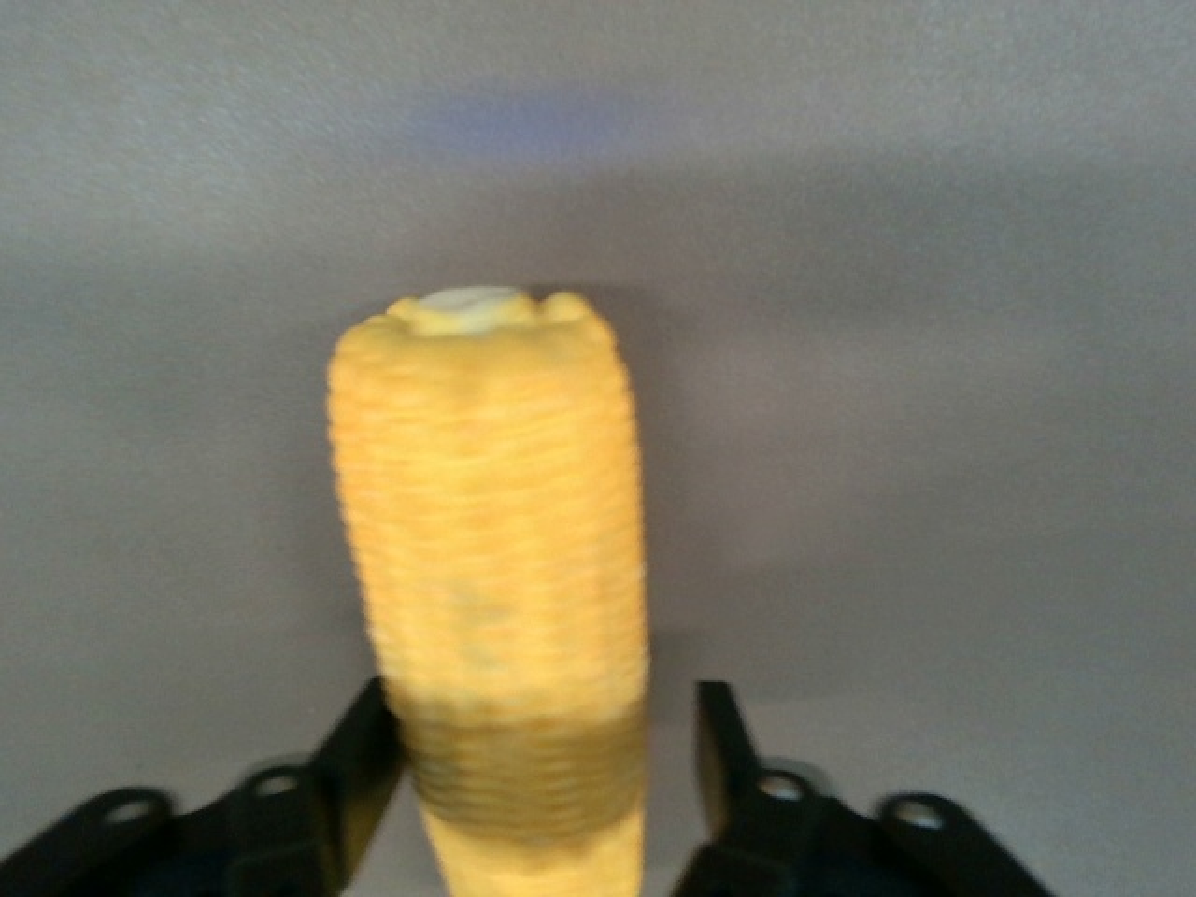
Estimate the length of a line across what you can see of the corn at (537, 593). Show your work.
True size: about 4.9 cm
Edges: (366, 607), (641, 585)
Size in the image = sqrt((641 - 366)^2 + (607 - 585)^2) = 276 px
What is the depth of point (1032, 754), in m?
0.187
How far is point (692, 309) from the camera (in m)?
0.144
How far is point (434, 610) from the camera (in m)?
0.117
